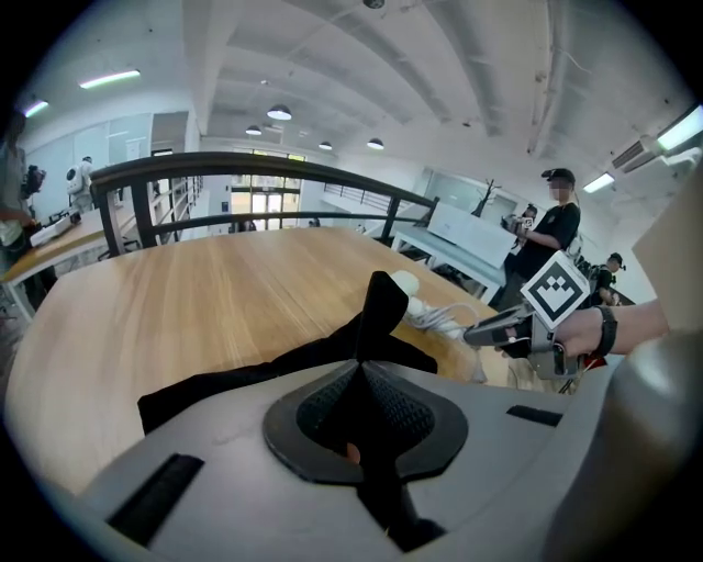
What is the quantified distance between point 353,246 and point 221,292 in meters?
0.45

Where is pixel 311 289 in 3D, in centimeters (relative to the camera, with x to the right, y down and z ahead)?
(-9.3, 2.1, 34.2)

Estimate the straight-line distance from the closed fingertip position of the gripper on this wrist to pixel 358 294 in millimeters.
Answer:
255

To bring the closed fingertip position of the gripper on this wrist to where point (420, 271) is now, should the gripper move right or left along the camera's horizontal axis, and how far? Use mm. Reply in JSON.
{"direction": "right", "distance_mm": 218}

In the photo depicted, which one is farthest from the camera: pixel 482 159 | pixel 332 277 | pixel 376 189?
pixel 482 159

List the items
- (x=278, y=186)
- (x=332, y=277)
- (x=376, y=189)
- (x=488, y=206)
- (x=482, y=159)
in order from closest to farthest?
(x=332, y=277) → (x=376, y=189) → (x=482, y=159) → (x=488, y=206) → (x=278, y=186)

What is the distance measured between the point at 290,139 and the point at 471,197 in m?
6.57

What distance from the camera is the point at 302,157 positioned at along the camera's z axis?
5682mm

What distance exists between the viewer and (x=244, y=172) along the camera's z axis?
18.38 inches

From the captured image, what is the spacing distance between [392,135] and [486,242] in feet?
19.27

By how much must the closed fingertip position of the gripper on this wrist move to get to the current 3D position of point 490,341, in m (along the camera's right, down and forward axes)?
(0.195, 0.042, 0.091)

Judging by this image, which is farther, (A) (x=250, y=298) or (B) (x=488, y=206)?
(B) (x=488, y=206)

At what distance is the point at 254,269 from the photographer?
34.9 centimetres

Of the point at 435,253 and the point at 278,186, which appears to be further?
the point at 278,186

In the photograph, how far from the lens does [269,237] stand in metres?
0.51

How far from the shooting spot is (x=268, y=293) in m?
0.30

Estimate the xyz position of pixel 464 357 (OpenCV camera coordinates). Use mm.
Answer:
(207, 150, 267)

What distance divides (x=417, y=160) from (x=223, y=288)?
246.00 inches

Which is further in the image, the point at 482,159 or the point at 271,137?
the point at 271,137

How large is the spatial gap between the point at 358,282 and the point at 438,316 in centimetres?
20.0

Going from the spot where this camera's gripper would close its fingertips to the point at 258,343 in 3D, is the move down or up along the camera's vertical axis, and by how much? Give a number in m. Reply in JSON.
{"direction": "down", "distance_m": 0.038}

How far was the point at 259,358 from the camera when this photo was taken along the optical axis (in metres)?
0.19

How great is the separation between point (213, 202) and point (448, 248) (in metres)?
6.93

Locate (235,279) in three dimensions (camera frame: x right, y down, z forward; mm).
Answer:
(-251, 1, 304)

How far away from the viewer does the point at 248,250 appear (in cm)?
40.8

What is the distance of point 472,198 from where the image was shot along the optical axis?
440.6 cm

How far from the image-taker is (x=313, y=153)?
580.1cm
